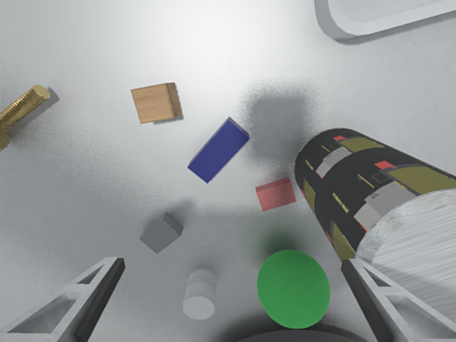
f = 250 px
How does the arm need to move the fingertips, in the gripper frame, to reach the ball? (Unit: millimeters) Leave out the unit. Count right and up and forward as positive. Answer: [48, -89, 63]
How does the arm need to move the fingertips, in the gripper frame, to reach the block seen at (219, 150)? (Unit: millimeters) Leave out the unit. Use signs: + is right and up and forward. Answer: [-10, 9, 106]
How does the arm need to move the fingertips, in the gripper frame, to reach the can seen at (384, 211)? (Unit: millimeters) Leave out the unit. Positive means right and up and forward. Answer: [59, 19, 8]
